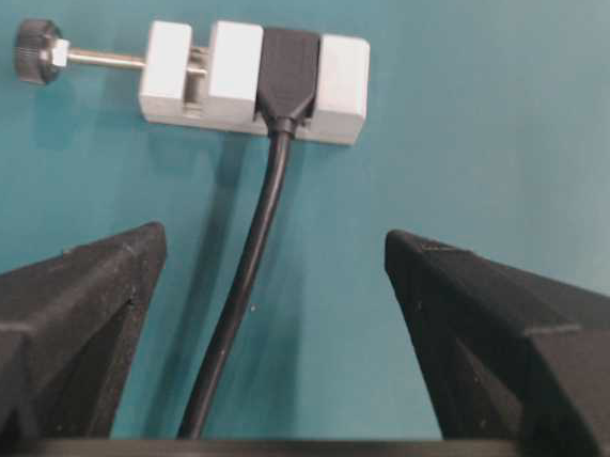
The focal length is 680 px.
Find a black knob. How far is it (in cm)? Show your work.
Position in the image: (36, 35)
Opposite edges: (36, 82), (38, 19)
Span in pixels = sqrt((38 - 36)^2 + (82 - 19)^2) = 63 px
Actual span ≈ 1.8 cm
Depth = focal length * actual span / span in pixels = 680 * 1.8 / 63 = 19.4 cm
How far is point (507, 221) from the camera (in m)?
0.212
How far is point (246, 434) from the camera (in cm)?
18.5
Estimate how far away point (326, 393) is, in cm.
19.0
